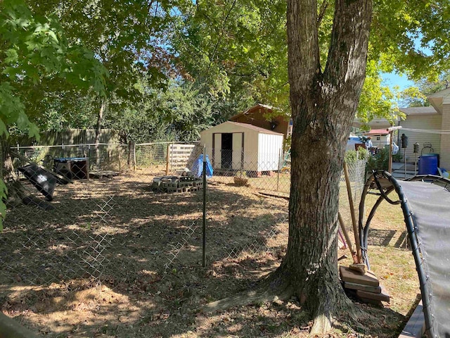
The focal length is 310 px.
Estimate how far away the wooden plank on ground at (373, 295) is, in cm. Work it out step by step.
Edges: (356, 292), (389, 296)
Actual size ≈ 37.6 cm
Size in pixels = √((389 - 356)² + (296 - 292)²) = 33 px
Distance = focal length · actual size / size in pixels = 310 · 37.6 / 33 = 353.2 cm
